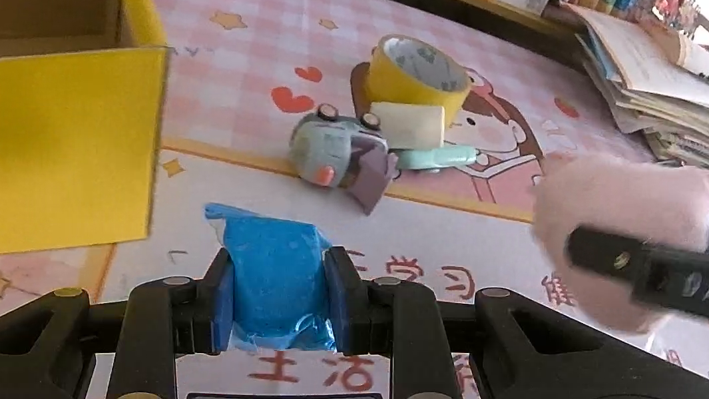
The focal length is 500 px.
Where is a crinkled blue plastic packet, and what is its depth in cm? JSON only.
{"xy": [275, 272], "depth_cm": 12.2}
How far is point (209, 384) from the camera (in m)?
0.200
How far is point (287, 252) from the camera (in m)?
0.125
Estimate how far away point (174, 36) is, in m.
0.409
